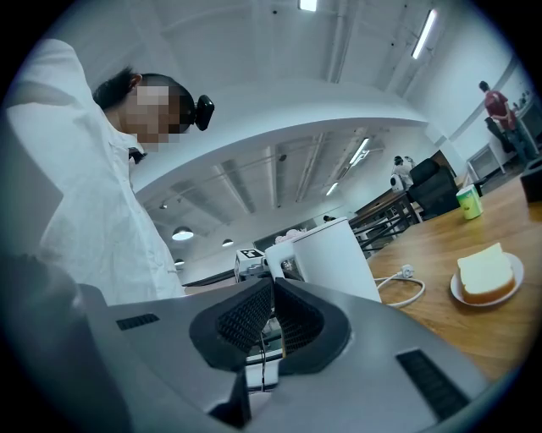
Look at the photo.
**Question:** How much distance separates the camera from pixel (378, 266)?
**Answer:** I'd say 48.0 centimeters.

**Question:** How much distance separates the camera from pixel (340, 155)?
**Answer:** I'd say 434.8 centimeters.

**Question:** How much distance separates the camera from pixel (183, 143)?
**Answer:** I'd say 125.3 centimeters.

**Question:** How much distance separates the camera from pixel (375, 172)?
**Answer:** I'd say 457.5 centimeters.

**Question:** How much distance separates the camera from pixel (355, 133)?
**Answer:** I'd say 342.7 centimeters.

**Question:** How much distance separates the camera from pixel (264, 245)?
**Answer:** I'd say 573.3 centimeters.

